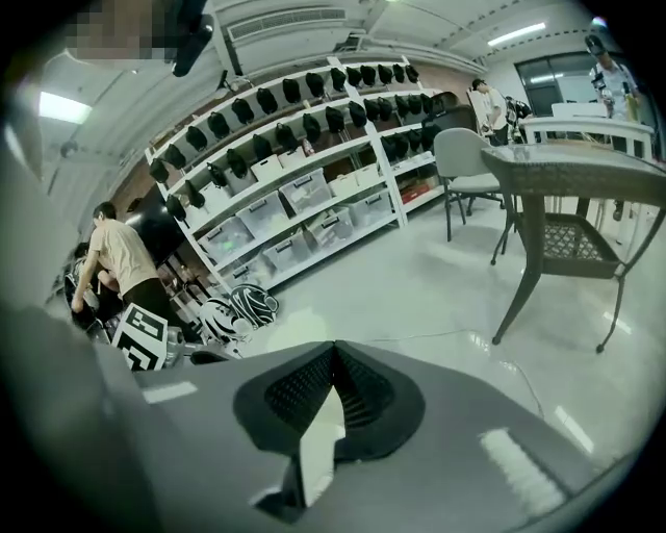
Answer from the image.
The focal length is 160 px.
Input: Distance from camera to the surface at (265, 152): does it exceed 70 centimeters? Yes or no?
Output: yes
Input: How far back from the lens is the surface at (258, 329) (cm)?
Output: 127
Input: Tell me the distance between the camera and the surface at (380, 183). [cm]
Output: 149
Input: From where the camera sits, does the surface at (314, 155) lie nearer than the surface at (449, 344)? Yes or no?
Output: no
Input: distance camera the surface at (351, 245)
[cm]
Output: 189
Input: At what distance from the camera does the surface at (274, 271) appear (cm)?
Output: 162
